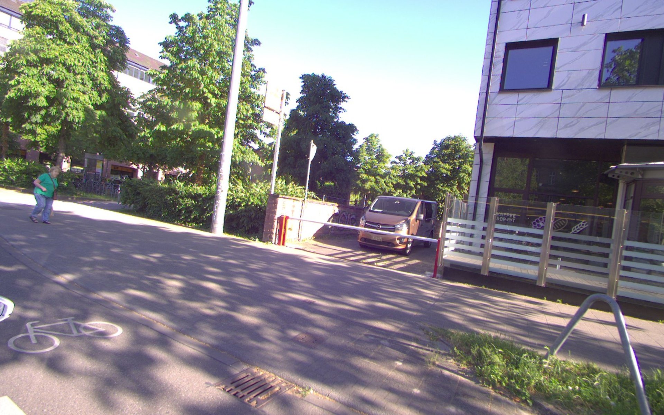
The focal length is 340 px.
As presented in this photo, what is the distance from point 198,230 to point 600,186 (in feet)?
45.9

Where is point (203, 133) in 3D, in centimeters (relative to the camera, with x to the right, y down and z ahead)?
(-507, -312, 1335)

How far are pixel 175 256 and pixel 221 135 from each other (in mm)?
7695

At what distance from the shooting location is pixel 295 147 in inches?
928

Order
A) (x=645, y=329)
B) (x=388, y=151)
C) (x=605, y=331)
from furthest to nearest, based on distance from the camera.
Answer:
(x=388, y=151)
(x=645, y=329)
(x=605, y=331)

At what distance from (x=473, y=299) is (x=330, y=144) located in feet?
59.8

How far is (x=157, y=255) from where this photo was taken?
7.52m

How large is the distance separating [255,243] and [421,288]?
584 centimetres

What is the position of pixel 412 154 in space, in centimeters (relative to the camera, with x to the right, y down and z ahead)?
(839, -642, 3645)

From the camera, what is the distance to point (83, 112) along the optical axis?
1936 centimetres

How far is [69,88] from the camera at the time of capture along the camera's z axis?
741 inches

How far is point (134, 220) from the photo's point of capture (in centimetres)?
1331

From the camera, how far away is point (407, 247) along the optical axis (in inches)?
456

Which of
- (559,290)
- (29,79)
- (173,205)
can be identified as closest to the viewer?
(559,290)

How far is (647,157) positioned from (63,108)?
1027 inches

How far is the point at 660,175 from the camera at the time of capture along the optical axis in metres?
9.51

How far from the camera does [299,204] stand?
12.0 m

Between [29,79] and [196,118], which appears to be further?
[29,79]

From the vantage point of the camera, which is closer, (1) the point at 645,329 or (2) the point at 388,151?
(1) the point at 645,329

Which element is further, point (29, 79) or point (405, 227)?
point (29, 79)

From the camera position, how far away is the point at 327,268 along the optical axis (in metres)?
8.31

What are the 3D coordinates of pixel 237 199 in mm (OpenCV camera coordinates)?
(-3548, -605, 12587)

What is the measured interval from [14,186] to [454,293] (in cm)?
2498
